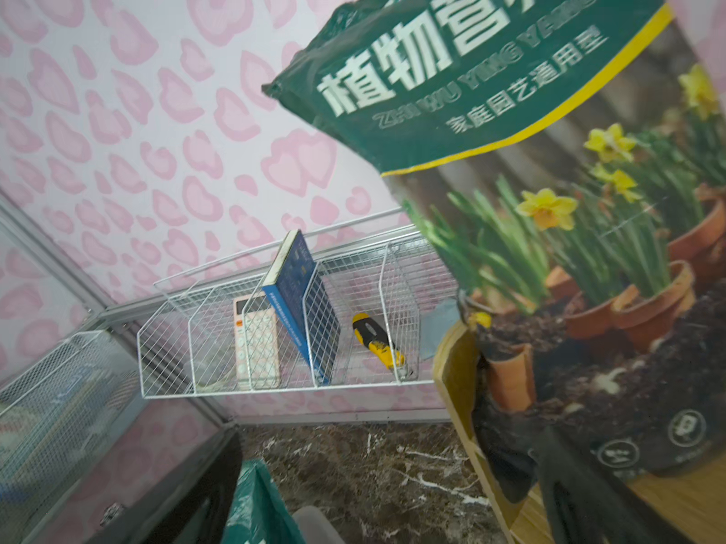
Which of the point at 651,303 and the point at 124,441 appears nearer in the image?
the point at 651,303

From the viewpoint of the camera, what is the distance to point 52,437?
0.55m

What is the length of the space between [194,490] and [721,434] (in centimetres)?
20.1

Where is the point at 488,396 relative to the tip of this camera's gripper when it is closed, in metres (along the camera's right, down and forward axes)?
(0.054, 0.005, 0.048)

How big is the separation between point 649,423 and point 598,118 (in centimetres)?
12.7

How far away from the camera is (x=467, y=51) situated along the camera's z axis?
6.18 inches

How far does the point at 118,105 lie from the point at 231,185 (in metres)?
0.17

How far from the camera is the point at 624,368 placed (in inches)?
4.60

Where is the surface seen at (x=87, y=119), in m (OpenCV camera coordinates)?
(-0.408, -0.211, 0.484)

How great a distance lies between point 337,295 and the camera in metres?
0.49

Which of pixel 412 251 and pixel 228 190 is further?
pixel 228 190

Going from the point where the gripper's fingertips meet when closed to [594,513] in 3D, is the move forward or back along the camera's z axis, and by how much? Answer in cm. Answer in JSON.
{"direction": "back", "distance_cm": 2.9}

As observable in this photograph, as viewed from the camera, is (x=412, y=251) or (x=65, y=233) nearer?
(x=412, y=251)

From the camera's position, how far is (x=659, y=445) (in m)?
0.12

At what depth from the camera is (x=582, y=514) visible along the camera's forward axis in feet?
0.23

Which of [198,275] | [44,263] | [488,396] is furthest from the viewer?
[44,263]

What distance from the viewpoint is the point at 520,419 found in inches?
5.26

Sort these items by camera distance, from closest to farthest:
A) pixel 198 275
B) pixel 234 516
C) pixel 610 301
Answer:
pixel 610 301 → pixel 234 516 → pixel 198 275

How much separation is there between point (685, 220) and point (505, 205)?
75 mm

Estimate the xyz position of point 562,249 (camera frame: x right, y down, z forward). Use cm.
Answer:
(8.2, -0.9, 11.9)

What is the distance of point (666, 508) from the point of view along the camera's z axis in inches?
5.63

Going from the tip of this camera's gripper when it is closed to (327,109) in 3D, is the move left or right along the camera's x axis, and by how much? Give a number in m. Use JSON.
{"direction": "left", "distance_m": 0.025}

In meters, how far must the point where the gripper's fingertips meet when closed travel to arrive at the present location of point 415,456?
0.55

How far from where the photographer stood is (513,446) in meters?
0.15

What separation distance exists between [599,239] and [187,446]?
3.289 feet

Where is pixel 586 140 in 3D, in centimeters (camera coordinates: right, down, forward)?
(10.1, -5.6, 13.2)

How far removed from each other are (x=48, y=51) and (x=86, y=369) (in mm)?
481
